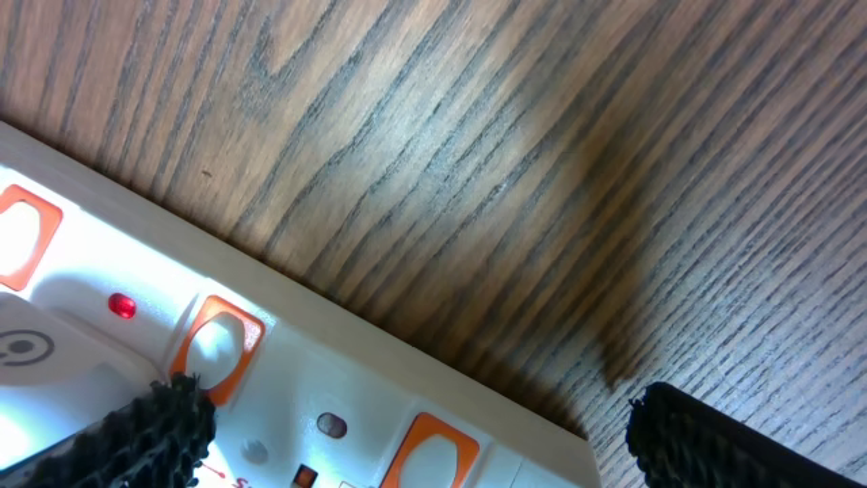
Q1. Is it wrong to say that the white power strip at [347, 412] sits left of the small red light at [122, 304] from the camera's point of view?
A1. yes

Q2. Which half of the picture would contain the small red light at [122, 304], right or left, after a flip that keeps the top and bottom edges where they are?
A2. right

